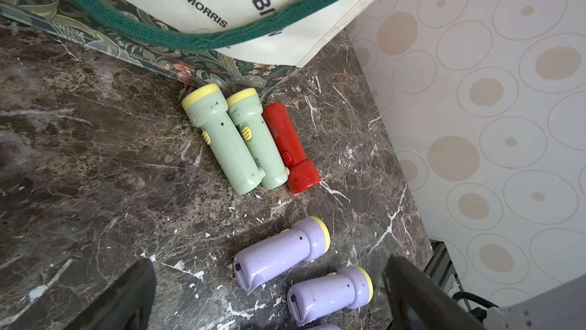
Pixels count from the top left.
(1) which is closer to the gripper fingertips, the lilac flashlight at x=298, y=244 or the red flashlight at x=303, y=178?
Solution: The lilac flashlight
(2) Toward the lilac flashlight at x=298, y=244, does the pale green flashlight at x=244, y=102 need to move up or down in the image?
Solution: Down
(3) Hey, is the pale green flashlight at x=244, y=102 off to the right of your fingertips? Write 1 for yes and 0 for no.
Solution: 0
